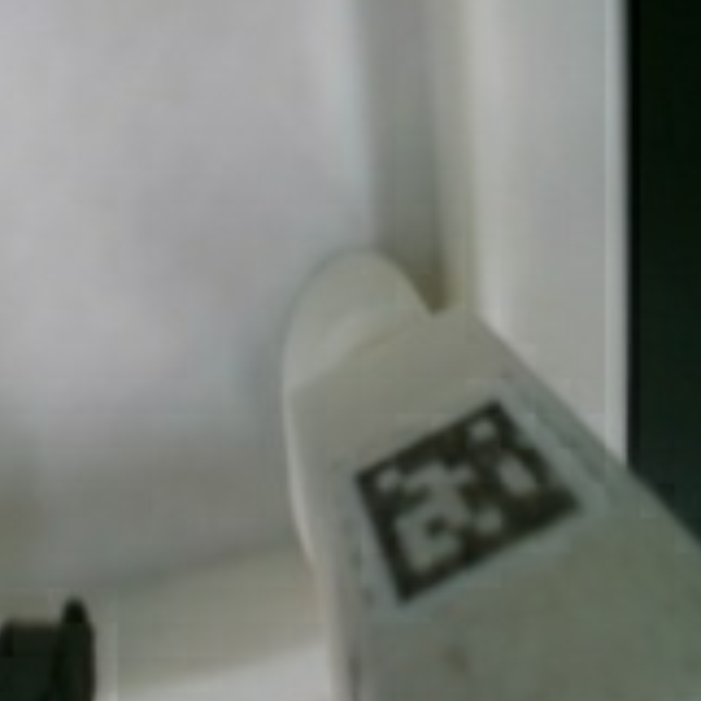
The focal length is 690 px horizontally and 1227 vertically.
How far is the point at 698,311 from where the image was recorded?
0.158m

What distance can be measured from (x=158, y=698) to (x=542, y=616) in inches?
3.08

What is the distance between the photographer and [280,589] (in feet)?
0.456

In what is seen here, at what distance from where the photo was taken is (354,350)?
0.118 m

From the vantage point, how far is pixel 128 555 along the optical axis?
14.5cm

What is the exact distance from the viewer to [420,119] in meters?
0.138

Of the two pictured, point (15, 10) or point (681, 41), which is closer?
point (15, 10)

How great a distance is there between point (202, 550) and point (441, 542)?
0.079m

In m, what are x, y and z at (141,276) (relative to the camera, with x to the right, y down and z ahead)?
(-0.042, -0.008, 0.135)

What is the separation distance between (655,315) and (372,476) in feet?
0.304

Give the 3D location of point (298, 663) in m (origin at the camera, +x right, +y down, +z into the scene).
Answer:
(-0.010, 0.032, 0.127)

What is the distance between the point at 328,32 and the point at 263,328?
36mm

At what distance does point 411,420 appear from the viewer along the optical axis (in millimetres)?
98

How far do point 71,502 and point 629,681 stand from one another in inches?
4.46

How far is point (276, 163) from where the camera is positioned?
0.445 feet

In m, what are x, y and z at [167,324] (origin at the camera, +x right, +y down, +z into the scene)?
(-0.037, -0.003, 0.138)

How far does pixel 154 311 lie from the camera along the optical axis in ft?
0.450

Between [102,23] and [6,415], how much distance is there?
4.8 centimetres

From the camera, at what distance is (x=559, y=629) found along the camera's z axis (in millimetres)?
69

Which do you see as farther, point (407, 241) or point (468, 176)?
point (407, 241)
